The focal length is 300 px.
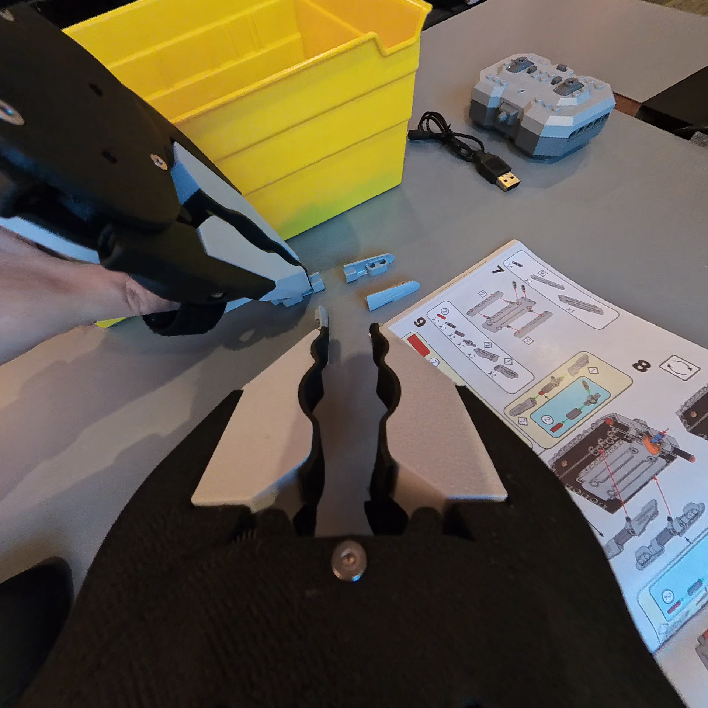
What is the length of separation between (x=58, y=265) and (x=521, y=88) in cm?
31.9

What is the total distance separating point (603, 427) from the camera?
138mm

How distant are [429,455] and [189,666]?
5.5 cm

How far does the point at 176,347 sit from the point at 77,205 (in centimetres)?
14.5

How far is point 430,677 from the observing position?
0.039m

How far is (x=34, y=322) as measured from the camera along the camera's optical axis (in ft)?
0.338

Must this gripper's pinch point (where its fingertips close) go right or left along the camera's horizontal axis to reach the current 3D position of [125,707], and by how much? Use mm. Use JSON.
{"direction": "left", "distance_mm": 27}

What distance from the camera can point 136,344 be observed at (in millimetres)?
217

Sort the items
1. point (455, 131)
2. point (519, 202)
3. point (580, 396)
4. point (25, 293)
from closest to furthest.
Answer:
point (25, 293) < point (580, 396) < point (519, 202) < point (455, 131)

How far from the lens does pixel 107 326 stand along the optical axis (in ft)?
0.736

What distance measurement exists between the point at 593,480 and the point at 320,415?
13.2 cm

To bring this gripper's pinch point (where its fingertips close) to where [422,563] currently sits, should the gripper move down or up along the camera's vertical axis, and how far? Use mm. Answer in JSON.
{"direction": "down", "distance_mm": 48}

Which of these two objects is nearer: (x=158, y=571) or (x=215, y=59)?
(x=158, y=571)

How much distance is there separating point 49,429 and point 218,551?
23.0 cm

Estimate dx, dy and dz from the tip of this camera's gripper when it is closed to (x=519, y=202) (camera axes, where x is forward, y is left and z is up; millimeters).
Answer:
(72, -127, 102)

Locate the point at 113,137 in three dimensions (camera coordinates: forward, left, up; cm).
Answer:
(9.1, 7.4, 6.6)

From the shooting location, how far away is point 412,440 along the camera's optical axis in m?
0.077

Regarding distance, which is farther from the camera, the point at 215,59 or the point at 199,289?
the point at 215,59

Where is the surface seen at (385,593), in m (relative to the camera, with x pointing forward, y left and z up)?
(0.046, -0.005, -0.037)

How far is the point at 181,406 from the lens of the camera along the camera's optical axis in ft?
0.624

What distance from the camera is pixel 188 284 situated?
10.4cm

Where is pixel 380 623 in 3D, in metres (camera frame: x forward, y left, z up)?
(0.043, -0.004, -0.039)

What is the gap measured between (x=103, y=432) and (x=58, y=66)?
0.185 m

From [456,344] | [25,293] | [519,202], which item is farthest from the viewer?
[519,202]

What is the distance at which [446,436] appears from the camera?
0.255 feet

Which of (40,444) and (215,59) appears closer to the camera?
(40,444)

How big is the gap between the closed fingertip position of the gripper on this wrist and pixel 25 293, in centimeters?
12.1
